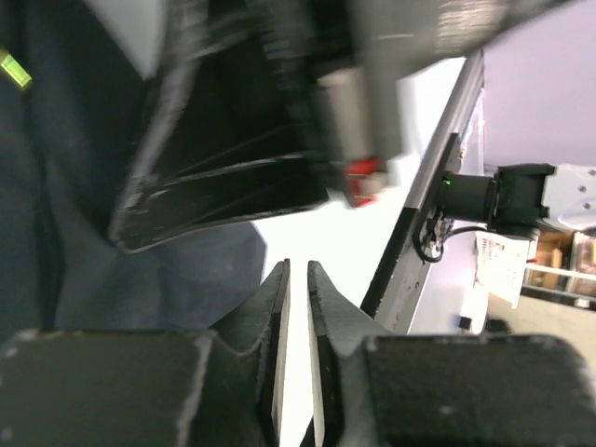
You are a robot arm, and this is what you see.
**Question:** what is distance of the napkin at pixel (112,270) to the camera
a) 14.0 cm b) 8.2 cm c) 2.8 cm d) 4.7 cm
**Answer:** a

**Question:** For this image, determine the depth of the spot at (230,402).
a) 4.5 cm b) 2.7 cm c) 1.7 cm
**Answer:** a

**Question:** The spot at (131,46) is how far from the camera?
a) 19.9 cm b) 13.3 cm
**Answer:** b

